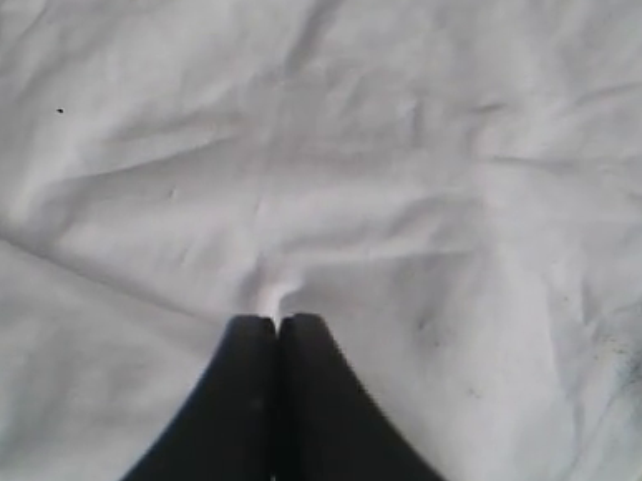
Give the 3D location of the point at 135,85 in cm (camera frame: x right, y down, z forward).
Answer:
(-7.3, -6.0, 31.3)

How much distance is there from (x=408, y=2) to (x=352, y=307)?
4.57 inches

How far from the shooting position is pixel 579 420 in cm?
29.0

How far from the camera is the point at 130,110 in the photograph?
312 millimetres

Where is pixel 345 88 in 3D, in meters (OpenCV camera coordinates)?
(0.010, -0.057, 0.305)

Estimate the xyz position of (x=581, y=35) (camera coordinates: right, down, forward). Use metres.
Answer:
(0.094, -0.074, 0.297)

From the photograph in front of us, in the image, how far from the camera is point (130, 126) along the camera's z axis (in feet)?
1.024

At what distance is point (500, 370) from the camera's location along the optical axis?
0.961 feet

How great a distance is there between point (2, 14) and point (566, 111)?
221 millimetres

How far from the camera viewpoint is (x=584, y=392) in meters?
0.290

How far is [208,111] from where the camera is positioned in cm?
31.0

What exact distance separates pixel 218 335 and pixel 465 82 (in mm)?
130

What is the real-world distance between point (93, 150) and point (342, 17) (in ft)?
0.359

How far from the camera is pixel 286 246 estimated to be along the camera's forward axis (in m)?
0.303

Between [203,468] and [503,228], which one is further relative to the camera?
[503,228]

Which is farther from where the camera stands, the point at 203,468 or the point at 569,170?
the point at 569,170

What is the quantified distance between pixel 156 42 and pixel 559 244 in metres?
0.168

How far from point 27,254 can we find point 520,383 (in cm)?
18.1

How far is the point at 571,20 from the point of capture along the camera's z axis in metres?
0.298

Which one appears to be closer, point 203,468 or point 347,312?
point 203,468

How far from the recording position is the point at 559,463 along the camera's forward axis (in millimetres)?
289
